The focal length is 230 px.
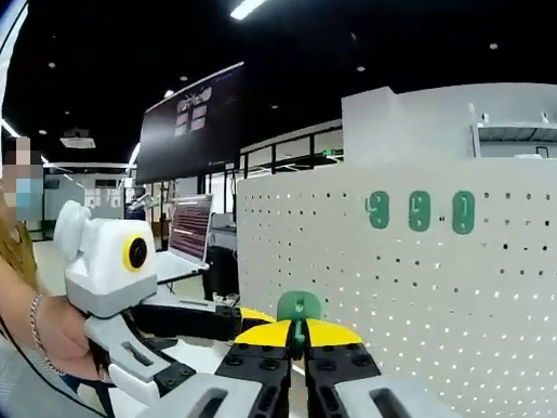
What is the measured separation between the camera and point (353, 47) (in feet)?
6.660

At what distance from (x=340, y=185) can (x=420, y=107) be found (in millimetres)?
2809

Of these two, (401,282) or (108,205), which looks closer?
(401,282)

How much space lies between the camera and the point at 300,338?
93 mm

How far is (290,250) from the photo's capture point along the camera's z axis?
14.62 inches

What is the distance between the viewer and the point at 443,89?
195.1 centimetres

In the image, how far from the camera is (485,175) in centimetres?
16.0

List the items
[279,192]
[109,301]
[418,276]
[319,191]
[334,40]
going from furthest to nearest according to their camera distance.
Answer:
[334,40], [279,192], [319,191], [418,276], [109,301]

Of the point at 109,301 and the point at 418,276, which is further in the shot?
the point at 418,276

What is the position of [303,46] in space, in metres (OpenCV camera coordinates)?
(0.254, -1.899, 2.165)

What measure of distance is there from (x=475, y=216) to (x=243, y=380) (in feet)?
0.803

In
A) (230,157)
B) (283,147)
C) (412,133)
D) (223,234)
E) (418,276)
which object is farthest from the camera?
(283,147)

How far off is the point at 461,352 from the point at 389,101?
9.738ft

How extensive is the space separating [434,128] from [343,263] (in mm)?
2721

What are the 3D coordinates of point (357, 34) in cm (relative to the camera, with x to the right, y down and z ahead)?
(80.3, -188.8, 181.7)

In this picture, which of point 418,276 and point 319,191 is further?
point 319,191

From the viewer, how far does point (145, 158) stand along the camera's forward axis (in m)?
0.859

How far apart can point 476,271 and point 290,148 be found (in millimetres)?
4459

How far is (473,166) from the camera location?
169 millimetres

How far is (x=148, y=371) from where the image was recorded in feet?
0.290

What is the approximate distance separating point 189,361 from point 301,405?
0.249 metres

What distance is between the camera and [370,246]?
26.6 cm

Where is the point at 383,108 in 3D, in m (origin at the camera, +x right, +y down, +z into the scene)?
(1.307, -1.282, 2.485)
